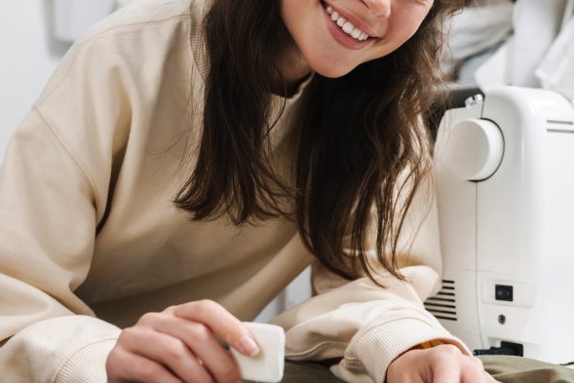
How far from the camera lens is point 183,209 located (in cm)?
98

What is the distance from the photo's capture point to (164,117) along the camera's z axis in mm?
984

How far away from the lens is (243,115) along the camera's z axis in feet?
3.19

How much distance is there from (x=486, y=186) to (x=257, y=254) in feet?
1.04

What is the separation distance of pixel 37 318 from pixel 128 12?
39cm

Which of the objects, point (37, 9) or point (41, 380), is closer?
point (41, 380)

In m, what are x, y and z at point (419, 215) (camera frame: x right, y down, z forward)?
(0.17, 0.03, 1.12)

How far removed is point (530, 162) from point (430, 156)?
13cm

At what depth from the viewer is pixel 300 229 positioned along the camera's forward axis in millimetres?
1061

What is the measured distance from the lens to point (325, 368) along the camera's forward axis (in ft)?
3.09

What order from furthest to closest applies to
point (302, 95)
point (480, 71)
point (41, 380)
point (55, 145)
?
1. point (480, 71)
2. point (302, 95)
3. point (55, 145)
4. point (41, 380)

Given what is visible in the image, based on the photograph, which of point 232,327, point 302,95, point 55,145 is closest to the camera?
point 232,327

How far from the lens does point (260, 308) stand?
117 cm

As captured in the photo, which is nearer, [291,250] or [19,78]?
[291,250]

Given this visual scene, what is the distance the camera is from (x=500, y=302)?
1.12 meters

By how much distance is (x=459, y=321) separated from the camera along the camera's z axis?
1.19 metres

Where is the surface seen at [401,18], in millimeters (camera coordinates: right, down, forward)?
(125, -190, 933)

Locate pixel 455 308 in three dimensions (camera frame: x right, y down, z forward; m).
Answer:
(0.23, 0.16, 1.19)

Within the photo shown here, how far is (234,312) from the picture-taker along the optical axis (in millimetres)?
1144

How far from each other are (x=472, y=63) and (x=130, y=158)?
1.17 m

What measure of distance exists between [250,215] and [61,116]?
25 cm

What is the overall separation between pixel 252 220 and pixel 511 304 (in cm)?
36

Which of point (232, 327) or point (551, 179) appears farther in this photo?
point (551, 179)
